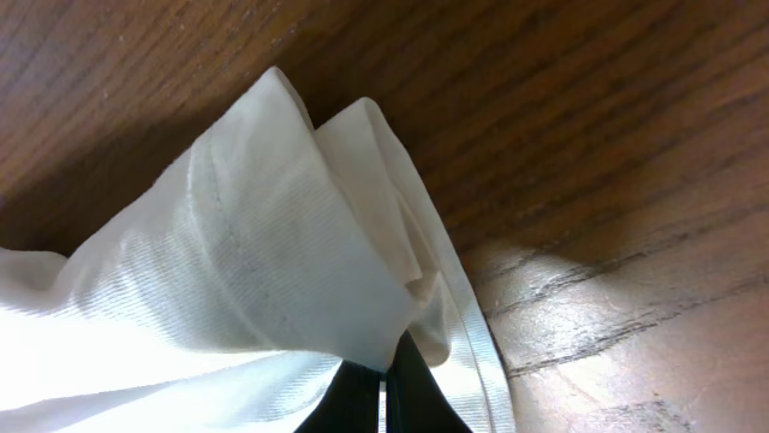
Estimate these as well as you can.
**Question:** What move do the gripper fingers need, in their own frame, to reach the white cloth located at (x=266, y=271)?
(1) 23 millimeters to the left, then 28 millimeters up, then 6 millimeters back
(2) 23 millimeters to the left, then 28 millimeters down, then 6 millimeters back
(3) 23 millimeters to the right, then 28 millimeters down, then 6 millimeters back
(4) 23 millimeters to the right, then 28 millimeters up, then 6 millimeters back
**Answer:** 1

